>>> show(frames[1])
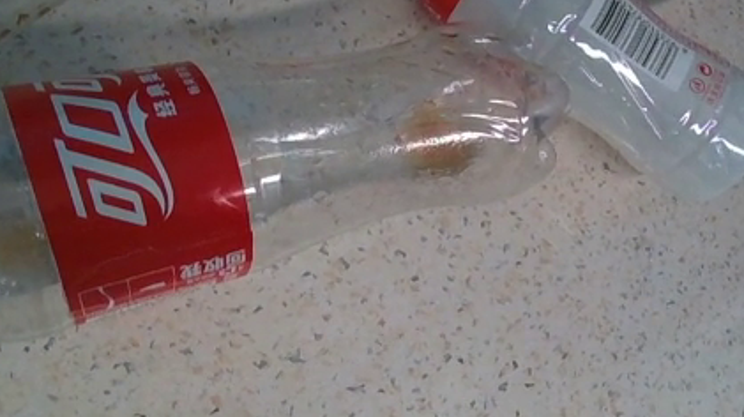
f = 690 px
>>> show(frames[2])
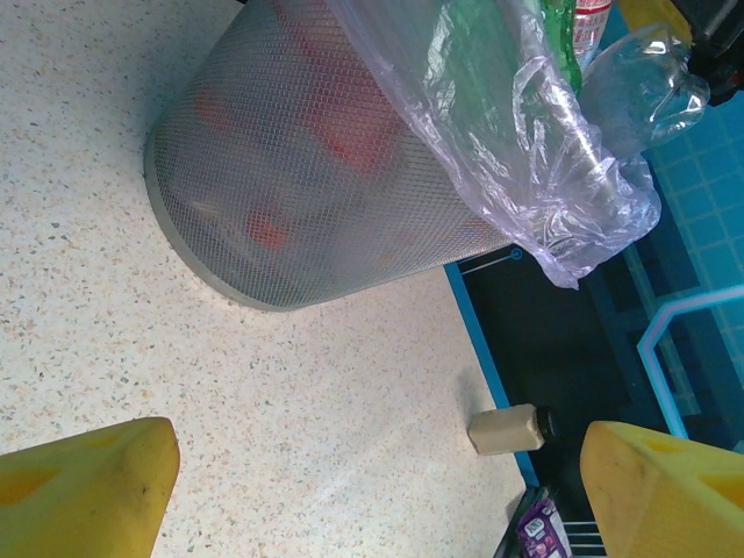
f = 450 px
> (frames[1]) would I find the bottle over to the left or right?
Right
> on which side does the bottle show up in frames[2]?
Right
